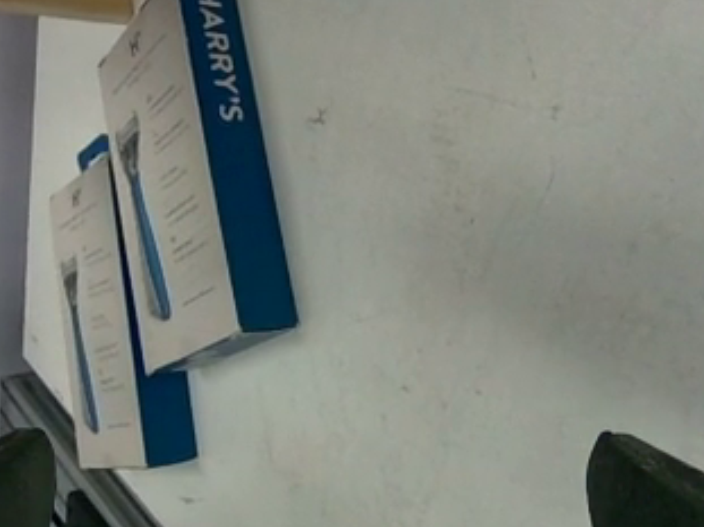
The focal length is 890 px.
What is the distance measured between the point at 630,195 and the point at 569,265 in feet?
0.107

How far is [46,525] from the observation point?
0.145 m

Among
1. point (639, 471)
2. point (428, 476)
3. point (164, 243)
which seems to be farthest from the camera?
point (164, 243)

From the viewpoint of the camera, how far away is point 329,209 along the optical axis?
0.413 meters

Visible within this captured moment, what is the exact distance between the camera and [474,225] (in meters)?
0.341

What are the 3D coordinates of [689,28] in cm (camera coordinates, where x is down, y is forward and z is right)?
(-6.9, 27.0, 9.9)

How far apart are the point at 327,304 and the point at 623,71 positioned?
0.181 m

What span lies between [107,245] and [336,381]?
0.645 feet

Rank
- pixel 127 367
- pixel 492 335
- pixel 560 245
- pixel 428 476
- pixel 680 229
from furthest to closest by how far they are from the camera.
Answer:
1. pixel 127 367
2. pixel 428 476
3. pixel 492 335
4. pixel 560 245
5. pixel 680 229

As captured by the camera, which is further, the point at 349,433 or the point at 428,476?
the point at 349,433

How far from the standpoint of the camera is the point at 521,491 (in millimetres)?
325

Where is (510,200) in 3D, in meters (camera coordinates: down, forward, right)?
(-0.023, 0.327, 0.057)

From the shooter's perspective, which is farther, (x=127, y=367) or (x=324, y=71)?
(x=127, y=367)

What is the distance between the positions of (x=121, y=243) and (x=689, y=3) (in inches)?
13.82

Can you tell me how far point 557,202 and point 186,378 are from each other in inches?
11.53

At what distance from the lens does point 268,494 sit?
467 millimetres

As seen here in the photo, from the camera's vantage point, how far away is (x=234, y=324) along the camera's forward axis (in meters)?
0.419

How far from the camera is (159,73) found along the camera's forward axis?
46.9cm

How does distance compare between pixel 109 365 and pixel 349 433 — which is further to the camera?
pixel 109 365

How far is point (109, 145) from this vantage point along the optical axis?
55.8cm

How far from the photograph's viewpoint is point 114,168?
520mm

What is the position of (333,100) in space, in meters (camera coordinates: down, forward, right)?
(-0.073, 0.409, -0.009)

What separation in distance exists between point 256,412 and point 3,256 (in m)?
0.425
